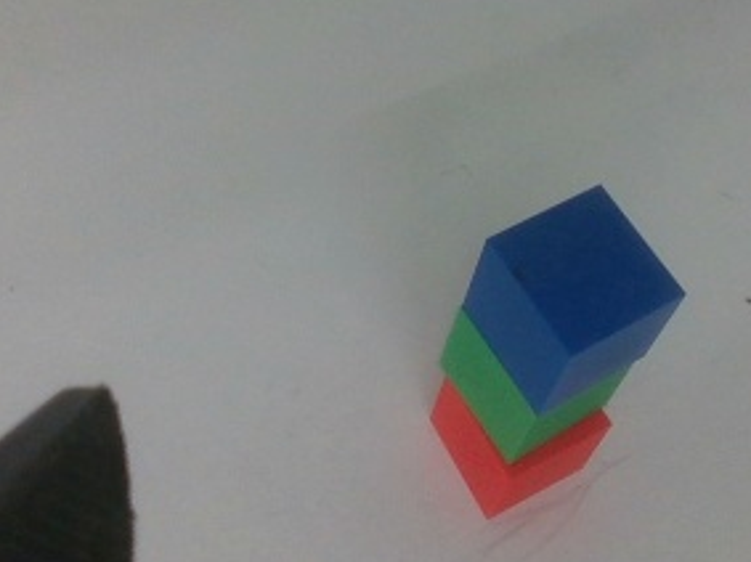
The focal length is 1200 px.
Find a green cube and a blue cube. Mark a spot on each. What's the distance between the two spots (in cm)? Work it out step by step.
Green cube: at (518, 428), depth ≈ 43.7 cm
Blue cube: at (577, 295), depth ≈ 39.9 cm
Gap across the image ≈ 5.5 cm
Depth gap = 43.7 − 39.9 = 3.8 cm
Distance = √(gap across the image² + depth gap²) = √(5.5² + 3.8²) = 6.7 cm
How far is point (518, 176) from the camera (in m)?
0.622
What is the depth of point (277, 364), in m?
0.543
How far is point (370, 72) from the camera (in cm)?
65.2
